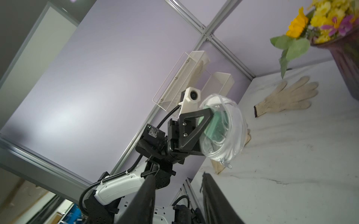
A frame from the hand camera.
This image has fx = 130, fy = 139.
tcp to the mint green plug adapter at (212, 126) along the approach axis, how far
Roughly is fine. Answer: 10 centimeters
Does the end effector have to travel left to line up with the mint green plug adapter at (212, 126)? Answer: nope
